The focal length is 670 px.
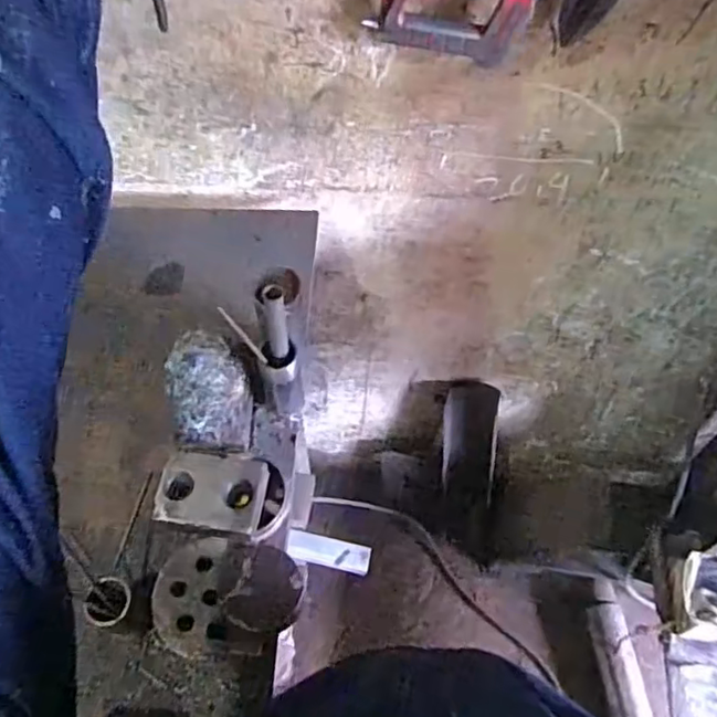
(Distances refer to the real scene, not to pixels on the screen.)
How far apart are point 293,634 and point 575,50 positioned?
1.190m

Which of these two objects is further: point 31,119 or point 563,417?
point 563,417

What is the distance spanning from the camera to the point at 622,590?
1372 millimetres

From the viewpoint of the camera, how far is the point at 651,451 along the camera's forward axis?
1346mm

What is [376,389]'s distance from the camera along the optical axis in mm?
1303

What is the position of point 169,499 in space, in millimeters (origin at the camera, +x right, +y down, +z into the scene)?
(-181, 136, 629)

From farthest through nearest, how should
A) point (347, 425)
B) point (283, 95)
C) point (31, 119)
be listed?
point (347, 425), point (283, 95), point (31, 119)

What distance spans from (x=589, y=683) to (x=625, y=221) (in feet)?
3.167

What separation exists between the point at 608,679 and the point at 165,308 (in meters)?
1.160

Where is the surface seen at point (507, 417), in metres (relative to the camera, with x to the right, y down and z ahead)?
(0.298, 0.120, 1.361)

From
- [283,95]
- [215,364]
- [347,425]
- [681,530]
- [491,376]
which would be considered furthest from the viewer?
[347,425]

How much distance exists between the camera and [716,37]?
722 mm

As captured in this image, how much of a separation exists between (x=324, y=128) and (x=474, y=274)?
1.078 ft

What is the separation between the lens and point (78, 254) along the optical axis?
271 millimetres

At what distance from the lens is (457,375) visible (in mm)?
1238

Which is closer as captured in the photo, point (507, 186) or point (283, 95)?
point (283, 95)

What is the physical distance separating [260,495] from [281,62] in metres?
0.478

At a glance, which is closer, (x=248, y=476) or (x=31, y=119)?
(x=31, y=119)

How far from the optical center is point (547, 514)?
1468 mm

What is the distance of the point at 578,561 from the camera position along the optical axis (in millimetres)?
1431

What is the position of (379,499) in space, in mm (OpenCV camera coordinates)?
(48, 332, 1554)

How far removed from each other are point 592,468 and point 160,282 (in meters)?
1.011

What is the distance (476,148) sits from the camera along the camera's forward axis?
0.850 meters
